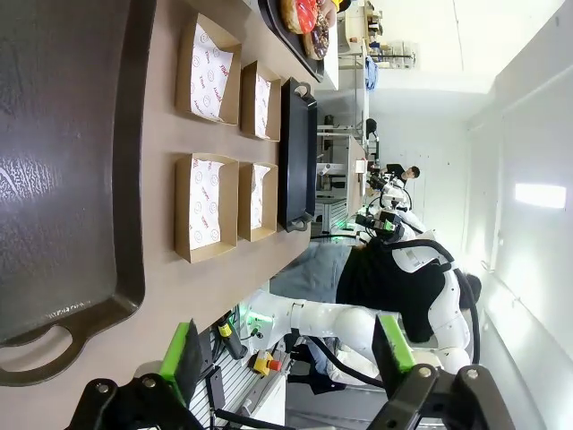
<question>If I'm looking through this camera, how far away is the spot at [251, 378] (feet)? A rough figure will do. Digits only.</question>
<answer>3</answer>
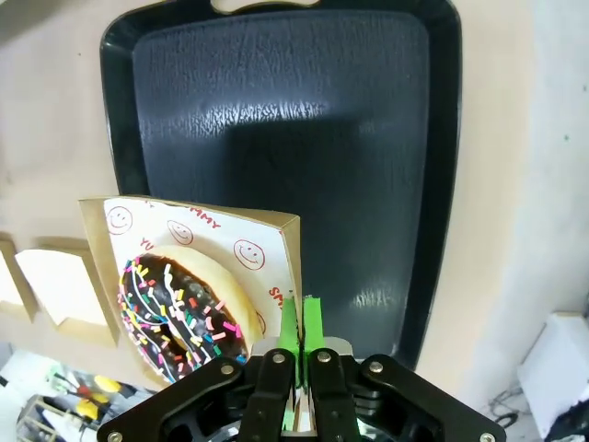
<question>If I'm looking through this camera, how far away is the spot at [547, 382] (feet)? A rough figure will do. Digits only.</question>
<answer>4</answer>
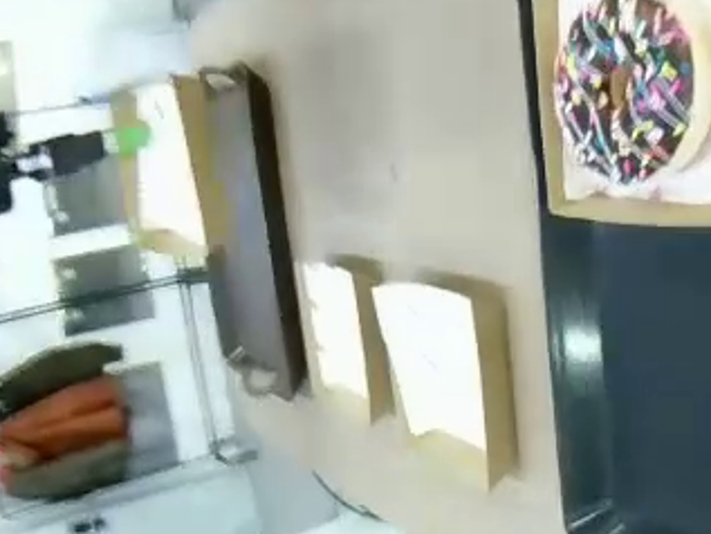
<question>If I'm looking through this camera, how far away is the spot at [202, 503] (feet)? A rough figure will do. Digits only.</question>
<answer>15</answer>
